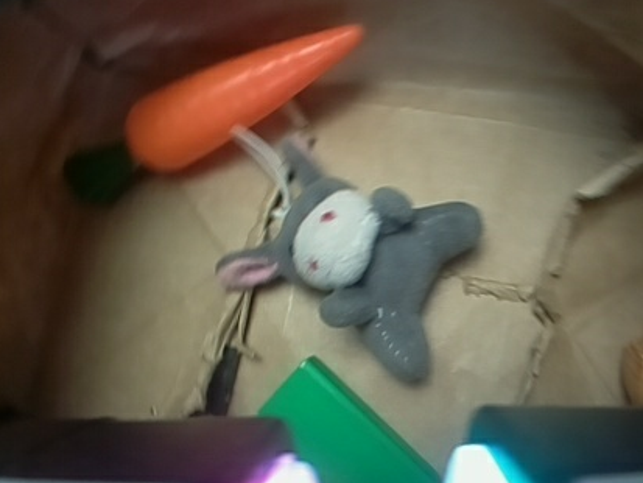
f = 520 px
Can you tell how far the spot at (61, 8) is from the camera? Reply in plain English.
The distance between the lens and the spot at (61, 8) is 0.182 m.
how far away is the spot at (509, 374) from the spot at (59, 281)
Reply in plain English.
The estimated distance from the spot at (509, 374) to the spot at (59, 281) is 0.185 m.
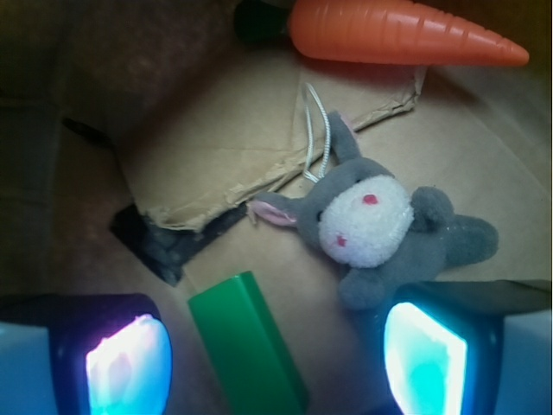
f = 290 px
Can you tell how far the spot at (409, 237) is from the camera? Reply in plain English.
The distance between the lens and the spot at (409, 237) is 0.092 m.
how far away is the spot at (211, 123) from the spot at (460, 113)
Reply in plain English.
The estimated distance from the spot at (211, 123) to the spot at (460, 113) is 0.120 m.
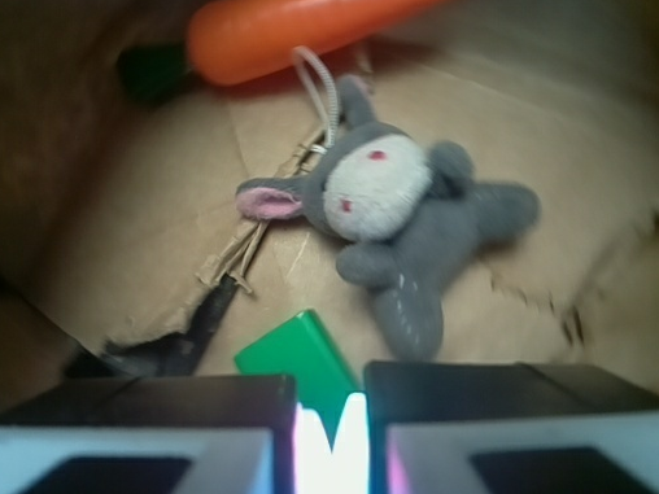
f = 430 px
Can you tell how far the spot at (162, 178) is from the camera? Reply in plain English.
The distance between the lens and the spot at (162, 178) is 0.167 m.
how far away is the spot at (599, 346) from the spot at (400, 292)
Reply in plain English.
The estimated distance from the spot at (599, 346) to the spot at (400, 292) is 0.071 m.
